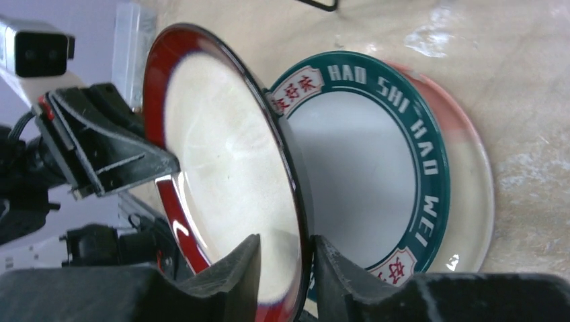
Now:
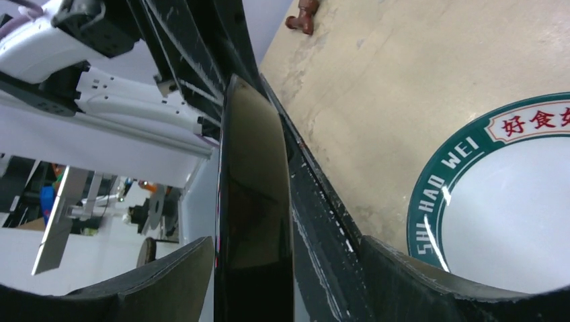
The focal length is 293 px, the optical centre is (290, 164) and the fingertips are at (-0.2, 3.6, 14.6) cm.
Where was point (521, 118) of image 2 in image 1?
[293, 85]
